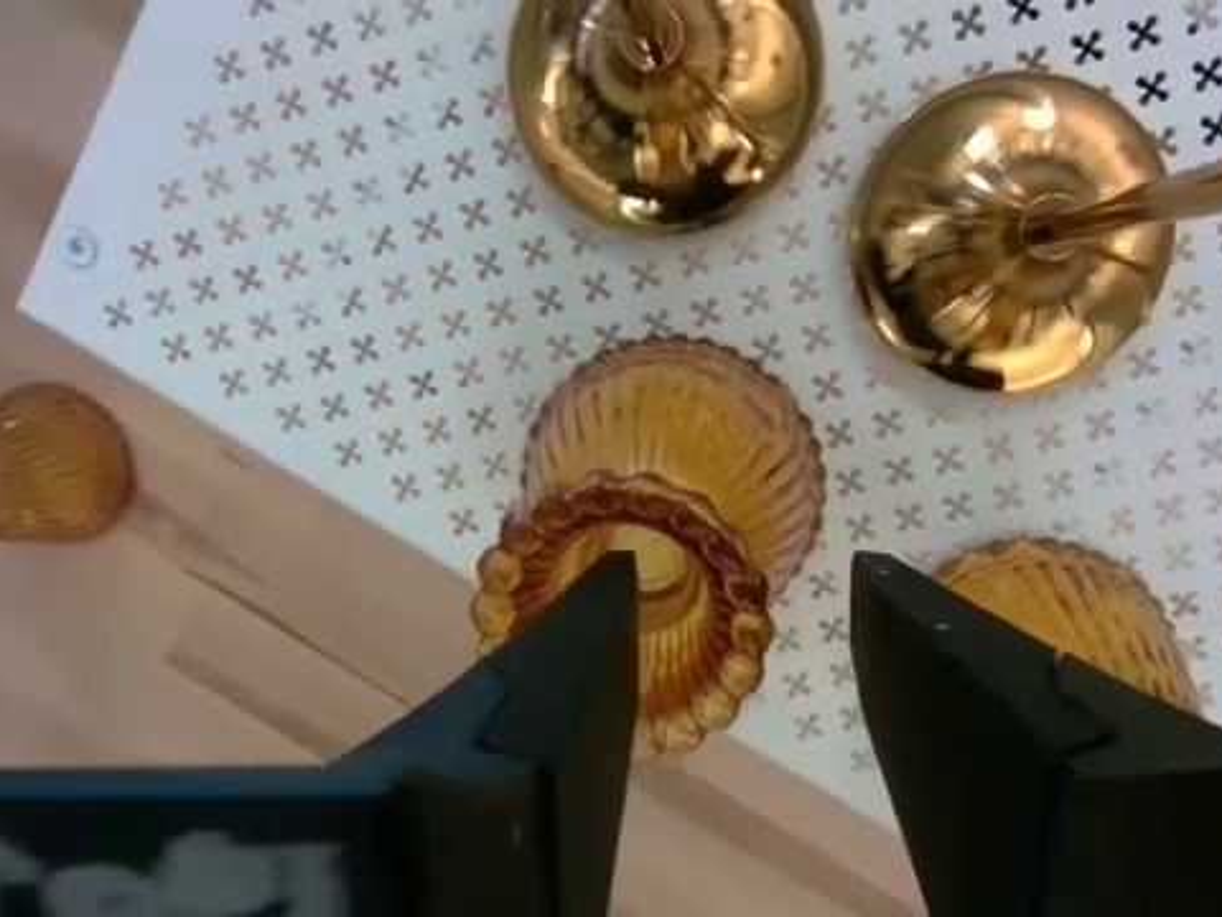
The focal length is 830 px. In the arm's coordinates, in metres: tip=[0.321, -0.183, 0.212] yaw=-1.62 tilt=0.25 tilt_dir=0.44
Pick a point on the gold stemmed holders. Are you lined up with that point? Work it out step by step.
Gold stemmed holders: pixel (1011, 227)
Going straight down, the gripper lands at: (765, 597)
Gap right in the picture ≈ 0.046 m
Gap up in the picture ≈ 0.055 m
Picture right, in the arm's axes = (cos(yaw), sin(yaw)) = (cos(-1.62), sin(-1.62)) = (-0.049, -0.999)
Picture up, in the arm's axes = (-sin(yaw), cos(yaw)) = (0.999, -0.049)
Move = gap right × picture right + gap up × picture up = 0.046 × (-0.049, -0.999) + 0.055 × (0.999, -0.049) = (0.053, -0.049) m
Goal = tip + move = (0.321, -0.183) + (0.053, -0.049) = (0.374, -0.232) m
Length of the move = √(0.053² + (-0.049)²) = 0.072 m
Lined up (within 0.02 m)? 0.072 ≥ 0.02, so no
